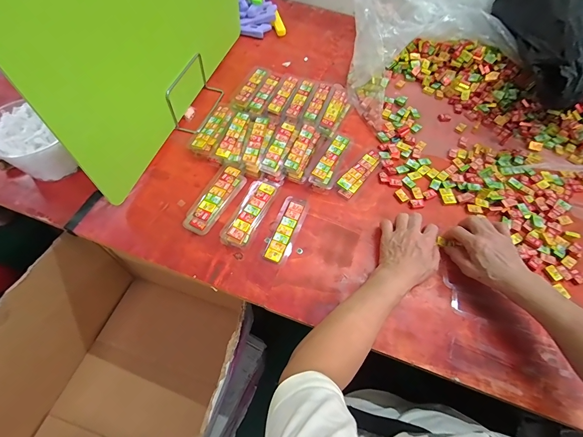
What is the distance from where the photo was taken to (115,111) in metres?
0.799

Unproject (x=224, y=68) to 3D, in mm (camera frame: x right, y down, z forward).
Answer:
(-169, -375, 747)

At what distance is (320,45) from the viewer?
82.0 centimetres

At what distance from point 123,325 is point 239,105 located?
0.614 meters

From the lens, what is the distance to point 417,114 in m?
0.677

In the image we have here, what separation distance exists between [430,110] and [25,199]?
848 mm

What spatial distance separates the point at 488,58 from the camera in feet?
2.387

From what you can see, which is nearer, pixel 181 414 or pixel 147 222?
pixel 147 222

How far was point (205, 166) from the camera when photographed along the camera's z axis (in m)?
0.578

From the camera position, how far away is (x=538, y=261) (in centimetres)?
51.4

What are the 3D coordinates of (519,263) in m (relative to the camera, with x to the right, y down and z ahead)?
(0.337, 0.067, 0.442)

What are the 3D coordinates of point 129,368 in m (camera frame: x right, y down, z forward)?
(-0.389, 0.359, 0.714)

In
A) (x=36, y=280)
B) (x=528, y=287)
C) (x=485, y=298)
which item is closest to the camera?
(x=528, y=287)

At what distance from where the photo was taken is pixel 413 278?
0.454m

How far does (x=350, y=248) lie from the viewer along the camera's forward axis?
20.25 inches

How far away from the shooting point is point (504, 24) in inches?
26.67

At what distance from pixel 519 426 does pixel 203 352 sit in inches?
26.02

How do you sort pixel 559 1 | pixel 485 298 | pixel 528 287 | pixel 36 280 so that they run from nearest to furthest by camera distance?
pixel 528 287, pixel 485 298, pixel 36 280, pixel 559 1

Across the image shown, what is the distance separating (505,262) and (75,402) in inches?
35.49

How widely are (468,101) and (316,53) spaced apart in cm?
40.3

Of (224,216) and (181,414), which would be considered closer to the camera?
(224,216)

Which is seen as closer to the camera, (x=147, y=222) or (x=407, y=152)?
(x=147, y=222)

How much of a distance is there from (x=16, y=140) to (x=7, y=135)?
2.1 cm
